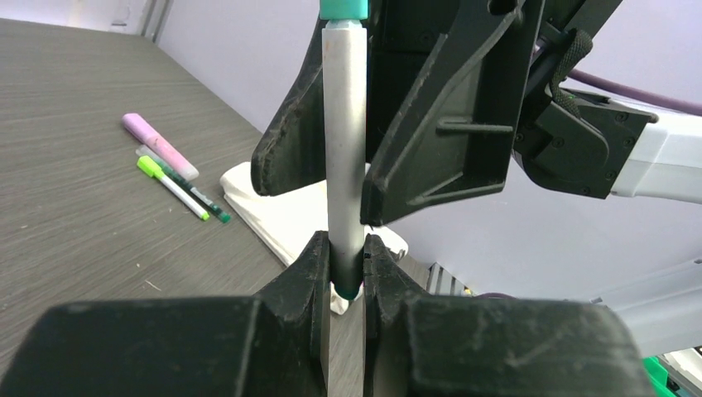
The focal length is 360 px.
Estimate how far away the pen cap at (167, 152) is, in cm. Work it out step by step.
Real span: about 11.8 cm
Opposite edges: (125, 115), (195, 177)
Span in pixels = sqrt((195 - 125)^2 + (177 - 115)^2) = 94 px
Depth = focal length * real span / span in pixels = 360 * 11.8 / 94 = 45.2 cm
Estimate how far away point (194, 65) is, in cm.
69.4
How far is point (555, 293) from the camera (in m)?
0.624
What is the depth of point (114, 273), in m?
0.310
